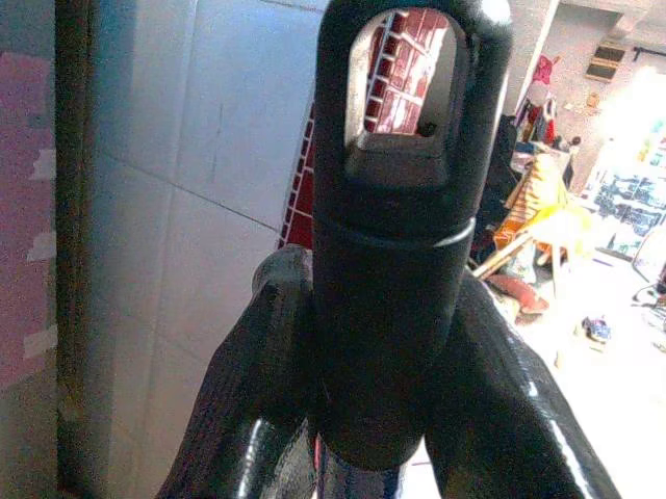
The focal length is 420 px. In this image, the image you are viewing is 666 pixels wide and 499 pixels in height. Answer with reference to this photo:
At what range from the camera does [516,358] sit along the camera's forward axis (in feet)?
0.198

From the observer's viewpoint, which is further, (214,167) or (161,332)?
(161,332)

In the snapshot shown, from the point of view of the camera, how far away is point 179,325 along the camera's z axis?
563mm

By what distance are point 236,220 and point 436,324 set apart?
427 millimetres

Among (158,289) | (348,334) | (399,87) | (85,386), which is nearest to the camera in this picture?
(348,334)

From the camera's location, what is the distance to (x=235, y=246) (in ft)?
1.575

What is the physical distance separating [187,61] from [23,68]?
0.537 feet

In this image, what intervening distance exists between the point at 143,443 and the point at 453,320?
0.750 meters

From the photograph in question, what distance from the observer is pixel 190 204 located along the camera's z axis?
498mm

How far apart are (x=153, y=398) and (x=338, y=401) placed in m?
0.654

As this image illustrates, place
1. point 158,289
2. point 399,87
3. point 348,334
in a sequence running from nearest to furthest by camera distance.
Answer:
point 348,334
point 399,87
point 158,289

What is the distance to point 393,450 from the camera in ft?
0.251

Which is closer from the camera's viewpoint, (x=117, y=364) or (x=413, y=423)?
(x=413, y=423)

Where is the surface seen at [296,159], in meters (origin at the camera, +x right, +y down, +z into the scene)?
(-0.035, -0.083, 0.416)

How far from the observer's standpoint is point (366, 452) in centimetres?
7.6

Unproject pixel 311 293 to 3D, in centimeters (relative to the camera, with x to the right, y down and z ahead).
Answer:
(-0.4, 0.9, 7.3)

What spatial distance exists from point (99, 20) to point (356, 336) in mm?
581

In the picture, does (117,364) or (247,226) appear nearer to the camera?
(247,226)

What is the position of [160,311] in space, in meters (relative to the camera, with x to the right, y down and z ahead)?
(-0.232, 0.091, 0.574)

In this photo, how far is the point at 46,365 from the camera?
1.944 ft

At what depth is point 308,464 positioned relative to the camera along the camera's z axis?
2.48 inches

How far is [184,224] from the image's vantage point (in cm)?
51.1

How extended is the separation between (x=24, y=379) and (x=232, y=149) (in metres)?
0.416
